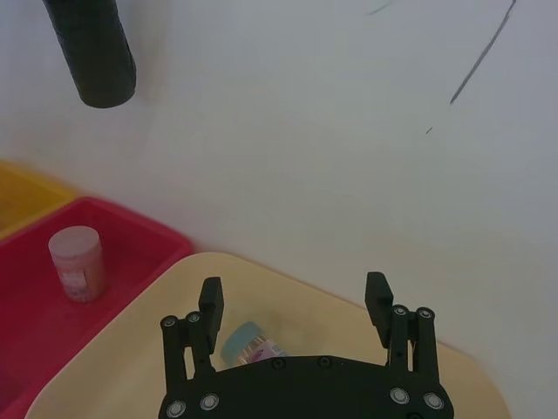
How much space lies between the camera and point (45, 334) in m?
0.363

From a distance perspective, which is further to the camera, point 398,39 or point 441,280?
point 441,280

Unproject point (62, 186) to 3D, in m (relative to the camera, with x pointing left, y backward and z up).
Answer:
(0.308, -0.480, 0.033)

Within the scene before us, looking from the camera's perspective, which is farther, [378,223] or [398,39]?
[378,223]

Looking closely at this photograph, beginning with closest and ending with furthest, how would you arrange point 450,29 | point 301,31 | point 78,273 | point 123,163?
1. point 450,29
2. point 301,31
3. point 78,273
4. point 123,163

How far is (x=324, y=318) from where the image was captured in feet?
1.235

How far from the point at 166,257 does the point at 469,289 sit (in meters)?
0.340

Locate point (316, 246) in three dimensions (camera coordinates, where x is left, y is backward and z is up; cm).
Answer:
(-3.7, -35.5, -3.8)

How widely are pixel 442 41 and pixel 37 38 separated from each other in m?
0.421

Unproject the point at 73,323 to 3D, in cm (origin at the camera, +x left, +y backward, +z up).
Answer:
(23.1, -37.9, -12.7)

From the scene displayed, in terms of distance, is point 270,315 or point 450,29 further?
point 270,315

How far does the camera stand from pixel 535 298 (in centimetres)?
28.0

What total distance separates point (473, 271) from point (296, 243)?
16.6 cm

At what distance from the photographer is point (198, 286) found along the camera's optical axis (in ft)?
1.380

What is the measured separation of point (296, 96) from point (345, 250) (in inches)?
6.06

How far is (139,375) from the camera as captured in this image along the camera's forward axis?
347mm

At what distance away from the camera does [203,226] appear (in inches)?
16.30

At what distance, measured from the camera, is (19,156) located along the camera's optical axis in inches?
20.29

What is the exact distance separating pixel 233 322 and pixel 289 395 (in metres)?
0.328

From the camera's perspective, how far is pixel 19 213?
0.492 m

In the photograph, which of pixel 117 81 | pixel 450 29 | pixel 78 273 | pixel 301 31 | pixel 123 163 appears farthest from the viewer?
pixel 123 163

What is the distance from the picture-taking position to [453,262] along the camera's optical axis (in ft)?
0.974

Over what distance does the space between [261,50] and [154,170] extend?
0.659 feet
